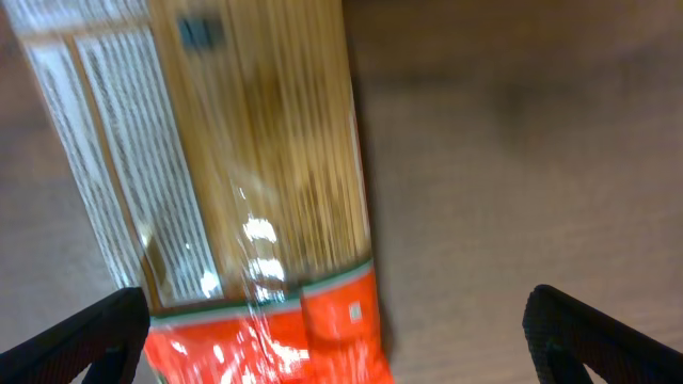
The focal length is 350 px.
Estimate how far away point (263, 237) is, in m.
0.101
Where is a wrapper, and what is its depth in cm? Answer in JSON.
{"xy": [195, 89], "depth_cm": 8.7}
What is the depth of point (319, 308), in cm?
11.2
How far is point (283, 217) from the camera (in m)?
0.101
